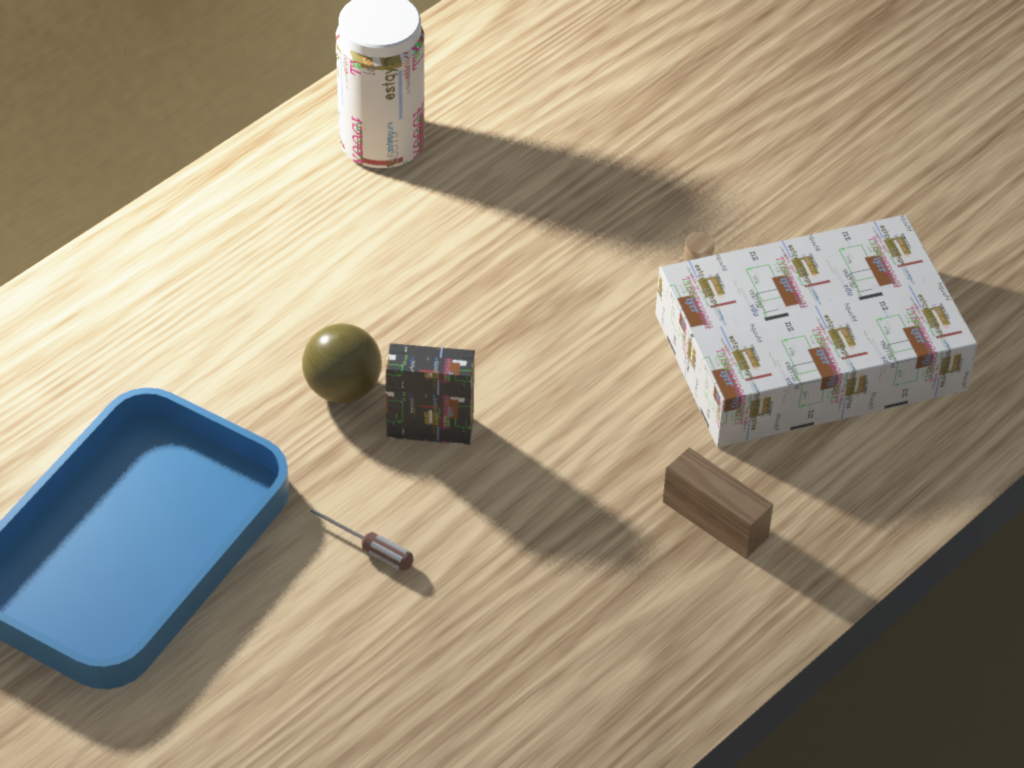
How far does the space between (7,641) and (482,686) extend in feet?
1.216

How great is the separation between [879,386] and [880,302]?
0.246ft

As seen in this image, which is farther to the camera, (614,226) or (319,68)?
(319,68)

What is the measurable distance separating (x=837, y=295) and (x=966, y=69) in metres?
0.386

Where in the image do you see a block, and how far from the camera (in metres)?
(717,503), 2.267 metres

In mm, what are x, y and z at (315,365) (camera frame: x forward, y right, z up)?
(2343, -162, 15)

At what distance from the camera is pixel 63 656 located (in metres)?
2.176

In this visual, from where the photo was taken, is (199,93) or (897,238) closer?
(897,238)

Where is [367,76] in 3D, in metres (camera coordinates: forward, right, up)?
(2.478, -0.126, 0.268)

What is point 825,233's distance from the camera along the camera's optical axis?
8.013ft

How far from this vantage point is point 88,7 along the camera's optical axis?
3958mm

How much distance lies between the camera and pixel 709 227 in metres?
2.529

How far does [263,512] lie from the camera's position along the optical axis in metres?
2.276

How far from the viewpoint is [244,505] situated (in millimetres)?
2307

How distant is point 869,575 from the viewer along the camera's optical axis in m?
2.277

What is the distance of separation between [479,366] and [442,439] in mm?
91

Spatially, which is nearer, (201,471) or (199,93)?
(201,471)

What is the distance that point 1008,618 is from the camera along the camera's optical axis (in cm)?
231.2

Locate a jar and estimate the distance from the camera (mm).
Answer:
(381, 82), 2482 mm
